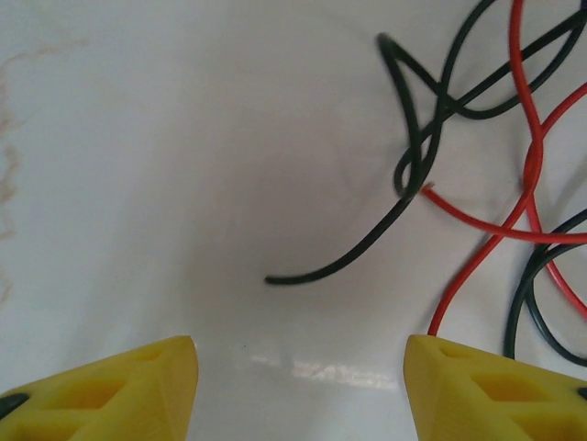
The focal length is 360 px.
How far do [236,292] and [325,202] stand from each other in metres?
0.046

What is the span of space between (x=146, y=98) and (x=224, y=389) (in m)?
0.109

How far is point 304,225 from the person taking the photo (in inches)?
5.19

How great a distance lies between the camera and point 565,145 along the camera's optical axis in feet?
0.444

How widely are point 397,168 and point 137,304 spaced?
107mm

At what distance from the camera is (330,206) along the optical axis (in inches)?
5.19

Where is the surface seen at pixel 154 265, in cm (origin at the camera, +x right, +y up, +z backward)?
(-5.0, -1.7, -13.0)

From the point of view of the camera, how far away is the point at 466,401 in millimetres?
62

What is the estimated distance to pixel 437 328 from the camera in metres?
0.135

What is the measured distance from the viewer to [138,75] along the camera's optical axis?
12.5cm

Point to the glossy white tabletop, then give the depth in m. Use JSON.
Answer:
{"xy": [183, 184], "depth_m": 0.128}

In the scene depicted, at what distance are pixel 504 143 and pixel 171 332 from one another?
0.467ft

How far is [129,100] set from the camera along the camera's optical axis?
0.125 meters

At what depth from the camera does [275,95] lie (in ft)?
0.419

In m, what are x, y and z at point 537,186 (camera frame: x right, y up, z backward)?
(0.092, 0.013, -0.136)
